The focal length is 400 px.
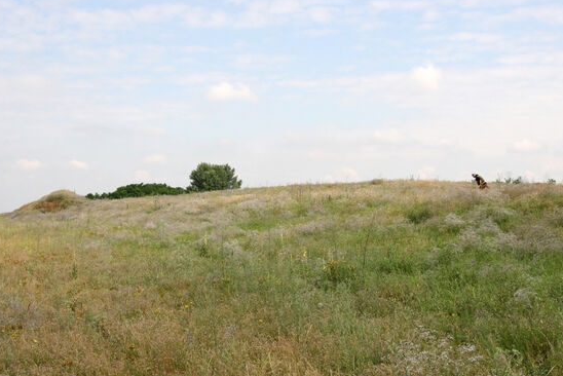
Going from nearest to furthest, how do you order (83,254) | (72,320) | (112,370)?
(112,370) → (72,320) → (83,254)

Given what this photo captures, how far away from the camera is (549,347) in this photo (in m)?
4.29

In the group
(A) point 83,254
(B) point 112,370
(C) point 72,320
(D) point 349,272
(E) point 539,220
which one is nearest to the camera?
(B) point 112,370

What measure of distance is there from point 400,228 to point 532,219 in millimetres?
3300

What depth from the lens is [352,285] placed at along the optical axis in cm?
723

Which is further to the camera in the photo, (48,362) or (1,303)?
(1,303)

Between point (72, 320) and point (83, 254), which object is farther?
point (83, 254)

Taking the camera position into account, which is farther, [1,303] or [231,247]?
[231,247]

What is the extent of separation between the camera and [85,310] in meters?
6.82

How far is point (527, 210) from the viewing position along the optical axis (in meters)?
11.3

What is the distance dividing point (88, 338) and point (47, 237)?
1217cm

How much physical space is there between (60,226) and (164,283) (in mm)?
14532

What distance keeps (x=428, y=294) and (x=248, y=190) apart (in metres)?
24.6

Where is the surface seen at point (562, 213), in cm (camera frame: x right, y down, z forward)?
(693, 62, 984)

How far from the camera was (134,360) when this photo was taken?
478cm

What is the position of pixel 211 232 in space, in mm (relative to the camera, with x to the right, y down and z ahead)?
(-2544, 1622, 14628)

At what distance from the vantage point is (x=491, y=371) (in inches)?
147

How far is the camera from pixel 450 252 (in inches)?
327

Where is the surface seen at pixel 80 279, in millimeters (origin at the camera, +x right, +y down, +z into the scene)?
(-4429, 2031, 8959)

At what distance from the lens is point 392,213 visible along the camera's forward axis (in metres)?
14.1

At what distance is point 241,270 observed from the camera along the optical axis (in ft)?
27.8

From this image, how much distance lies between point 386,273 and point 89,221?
19.5 m

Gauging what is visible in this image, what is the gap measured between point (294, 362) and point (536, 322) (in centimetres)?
292
